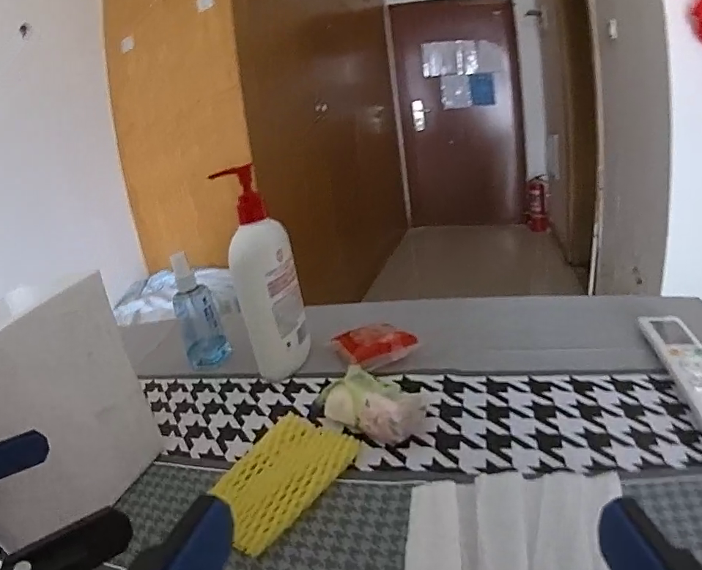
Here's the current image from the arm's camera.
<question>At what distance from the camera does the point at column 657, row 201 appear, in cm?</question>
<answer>Maybe 111.4 cm.</answer>
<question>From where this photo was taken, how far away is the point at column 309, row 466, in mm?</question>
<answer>Its depth is about 280 mm.</answer>
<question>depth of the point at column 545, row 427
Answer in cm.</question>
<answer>It's 28.9 cm away.</answer>
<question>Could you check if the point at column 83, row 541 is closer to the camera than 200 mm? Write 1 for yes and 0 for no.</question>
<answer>1</answer>
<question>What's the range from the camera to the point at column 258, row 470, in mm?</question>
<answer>It's 281 mm away.</answer>
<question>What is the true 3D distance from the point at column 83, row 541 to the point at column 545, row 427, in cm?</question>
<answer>Around 29.3 cm, point to point.</answer>
